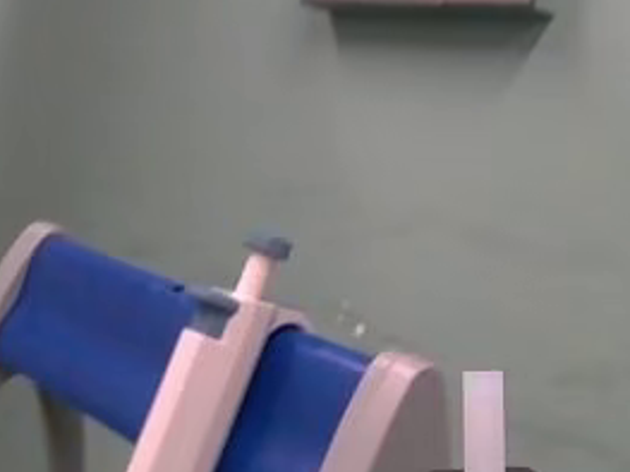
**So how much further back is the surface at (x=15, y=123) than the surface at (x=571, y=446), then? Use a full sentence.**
Relative to the camera, the surface at (x=15, y=123) is deeper than the surface at (x=571, y=446) by 616 mm.

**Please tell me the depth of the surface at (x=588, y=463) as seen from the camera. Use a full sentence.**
The z-distance from the camera to the surface at (x=588, y=463) is 704 mm.

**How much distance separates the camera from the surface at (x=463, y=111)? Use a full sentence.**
Seen from the camera, the surface at (x=463, y=111) lies at a depth of 804 mm.

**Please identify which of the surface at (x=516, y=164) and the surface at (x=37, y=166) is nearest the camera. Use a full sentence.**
Comparing the surface at (x=516, y=164) and the surface at (x=37, y=166), the smaller distance from the camera belongs to the surface at (x=516, y=164).

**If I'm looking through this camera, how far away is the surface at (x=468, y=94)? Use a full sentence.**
Seen from the camera, the surface at (x=468, y=94) lies at a depth of 803 mm.

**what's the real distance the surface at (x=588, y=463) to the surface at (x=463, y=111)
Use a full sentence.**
A straight line from the surface at (x=588, y=463) to the surface at (x=463, y=111) would be 306 mm long.

